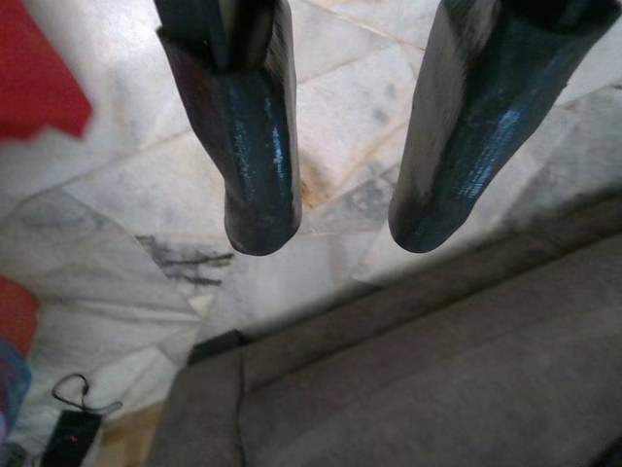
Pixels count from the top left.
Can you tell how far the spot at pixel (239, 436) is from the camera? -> 71.4 cm
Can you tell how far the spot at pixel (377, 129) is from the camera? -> 74.9 cm
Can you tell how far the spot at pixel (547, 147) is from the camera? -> 85.0 cm
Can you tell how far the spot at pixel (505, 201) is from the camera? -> 90.4 cm
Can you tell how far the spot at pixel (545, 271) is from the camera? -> 76.1 cm
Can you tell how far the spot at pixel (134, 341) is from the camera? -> 91.9 cm
